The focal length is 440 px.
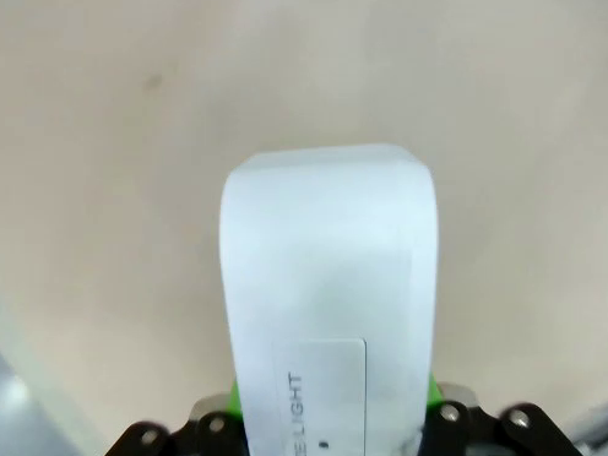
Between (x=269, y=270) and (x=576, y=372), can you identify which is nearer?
(x=269, y=270)

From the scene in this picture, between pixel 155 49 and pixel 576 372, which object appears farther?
pixel 576 372

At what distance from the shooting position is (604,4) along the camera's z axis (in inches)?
7.34

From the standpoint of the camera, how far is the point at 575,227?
226 millimetres

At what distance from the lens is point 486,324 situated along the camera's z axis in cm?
24.5

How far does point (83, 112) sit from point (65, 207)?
0.056m

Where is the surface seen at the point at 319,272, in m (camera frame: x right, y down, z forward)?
(0.003, 0.009, 0.089)

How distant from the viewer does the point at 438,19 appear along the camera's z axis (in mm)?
195

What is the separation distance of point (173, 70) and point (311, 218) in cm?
15.5

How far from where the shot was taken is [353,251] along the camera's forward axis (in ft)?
0.285

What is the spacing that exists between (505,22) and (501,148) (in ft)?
0.218

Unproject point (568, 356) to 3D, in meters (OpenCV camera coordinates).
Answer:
(0.176, 0.085, 0.252)

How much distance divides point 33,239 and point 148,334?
91 millimetres

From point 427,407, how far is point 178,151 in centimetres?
17.1

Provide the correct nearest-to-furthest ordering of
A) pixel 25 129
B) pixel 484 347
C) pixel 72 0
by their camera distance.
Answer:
1. pixel 72 0
2. pixel 25 129
3. pixel 484 347

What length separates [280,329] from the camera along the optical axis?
0.303 ft

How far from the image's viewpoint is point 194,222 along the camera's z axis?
229mm

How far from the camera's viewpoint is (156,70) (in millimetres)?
205

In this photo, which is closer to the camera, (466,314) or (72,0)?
(72,0)

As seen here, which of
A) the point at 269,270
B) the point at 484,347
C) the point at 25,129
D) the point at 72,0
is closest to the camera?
the point at 269,270

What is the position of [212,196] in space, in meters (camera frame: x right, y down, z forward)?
(-0.047, -0.016, 0.224)

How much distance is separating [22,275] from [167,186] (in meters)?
0.120

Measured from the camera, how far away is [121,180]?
22.2cm
